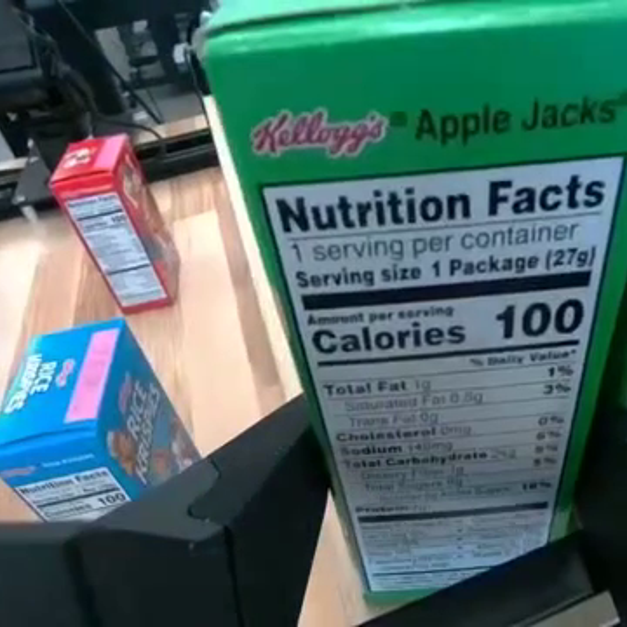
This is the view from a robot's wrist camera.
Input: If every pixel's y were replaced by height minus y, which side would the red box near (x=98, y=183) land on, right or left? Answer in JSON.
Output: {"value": "left"}
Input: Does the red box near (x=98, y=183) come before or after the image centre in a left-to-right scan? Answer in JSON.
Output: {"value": "before"}
